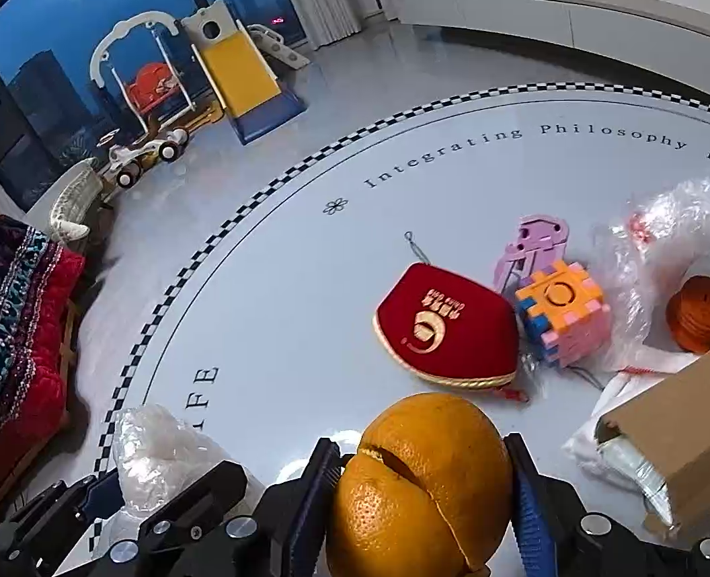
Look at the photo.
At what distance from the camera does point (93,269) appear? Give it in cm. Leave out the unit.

180

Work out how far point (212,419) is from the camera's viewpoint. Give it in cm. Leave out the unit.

27

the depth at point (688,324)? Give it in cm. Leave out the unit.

16

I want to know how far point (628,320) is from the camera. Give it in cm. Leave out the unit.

17

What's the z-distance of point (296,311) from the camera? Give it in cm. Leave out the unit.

31

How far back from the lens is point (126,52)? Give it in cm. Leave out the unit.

225

